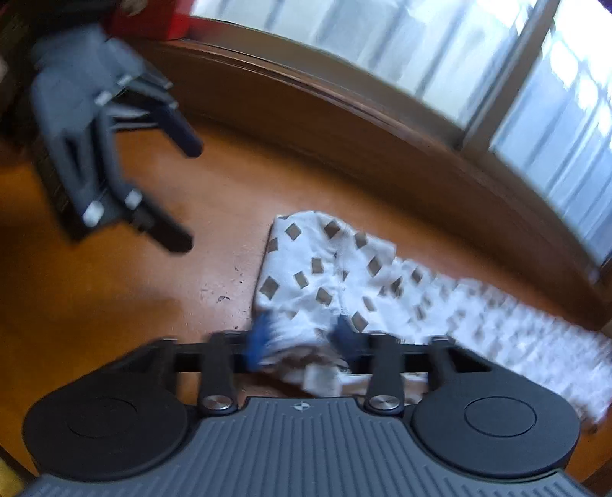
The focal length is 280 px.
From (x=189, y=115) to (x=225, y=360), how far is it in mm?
384

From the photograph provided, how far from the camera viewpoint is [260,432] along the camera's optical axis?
47mm

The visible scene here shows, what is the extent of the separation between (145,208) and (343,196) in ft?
0.781

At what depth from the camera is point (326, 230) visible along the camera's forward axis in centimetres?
21.2

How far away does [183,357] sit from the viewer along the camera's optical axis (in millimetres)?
81

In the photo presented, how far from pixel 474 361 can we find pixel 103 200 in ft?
0.574

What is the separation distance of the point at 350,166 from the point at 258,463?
14.94 inches

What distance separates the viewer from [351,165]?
380mm

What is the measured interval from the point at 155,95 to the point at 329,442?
0.152 meters

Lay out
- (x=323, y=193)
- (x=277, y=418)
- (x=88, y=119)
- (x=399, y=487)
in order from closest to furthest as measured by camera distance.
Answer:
(x=399, y=487)
(x=277, y=418)
(x=88, y=119)
(x=323, y=193)

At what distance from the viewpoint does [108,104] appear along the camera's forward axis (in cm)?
9.9

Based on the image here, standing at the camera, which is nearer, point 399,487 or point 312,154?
point 399,487

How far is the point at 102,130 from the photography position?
3.94 inches

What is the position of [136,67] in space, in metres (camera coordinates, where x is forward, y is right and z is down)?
(0.104, -0.086, -0.095)

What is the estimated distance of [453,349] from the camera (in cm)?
8.1

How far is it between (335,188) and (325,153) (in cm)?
6.1

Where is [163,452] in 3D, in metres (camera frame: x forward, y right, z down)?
(0.037, -0.025, 0.035)

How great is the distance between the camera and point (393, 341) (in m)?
0.094

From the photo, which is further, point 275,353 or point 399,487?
point 275,353

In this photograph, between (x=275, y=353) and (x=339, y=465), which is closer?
(x=339, y=465)

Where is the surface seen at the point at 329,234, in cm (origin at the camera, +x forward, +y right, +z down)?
(21.1, 1.9, -1.3)

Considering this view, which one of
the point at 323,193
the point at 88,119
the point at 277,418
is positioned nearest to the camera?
the point at 277,418

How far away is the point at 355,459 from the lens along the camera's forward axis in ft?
0.129
